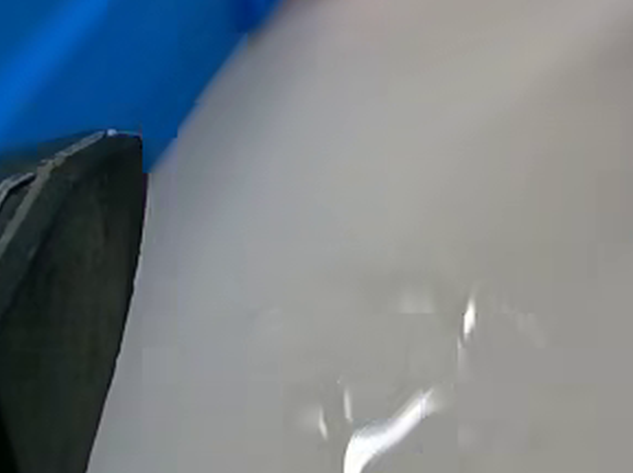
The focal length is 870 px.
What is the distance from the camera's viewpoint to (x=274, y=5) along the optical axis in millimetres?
351

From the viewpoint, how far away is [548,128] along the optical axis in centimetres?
31.6

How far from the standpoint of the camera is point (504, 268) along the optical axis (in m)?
0.279

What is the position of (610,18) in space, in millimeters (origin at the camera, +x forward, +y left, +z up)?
(357, -126, 94)

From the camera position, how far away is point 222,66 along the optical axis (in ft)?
1.082

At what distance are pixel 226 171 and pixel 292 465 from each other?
0.107 meters

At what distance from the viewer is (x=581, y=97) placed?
327 millimetres

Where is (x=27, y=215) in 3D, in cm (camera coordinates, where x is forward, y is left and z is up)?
(7.1, 2.3, 0.2)

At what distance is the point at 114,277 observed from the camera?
0.088 metres

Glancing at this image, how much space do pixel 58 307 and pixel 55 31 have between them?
0.530 ft

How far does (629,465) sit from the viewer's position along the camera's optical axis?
0.241m

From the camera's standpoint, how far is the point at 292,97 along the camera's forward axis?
321 millimetres

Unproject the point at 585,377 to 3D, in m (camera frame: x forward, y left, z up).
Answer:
(0.256, -0.082, -0.043)

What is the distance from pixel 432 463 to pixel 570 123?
0.146m

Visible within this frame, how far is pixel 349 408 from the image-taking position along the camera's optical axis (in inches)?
9.84

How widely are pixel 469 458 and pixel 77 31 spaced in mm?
155
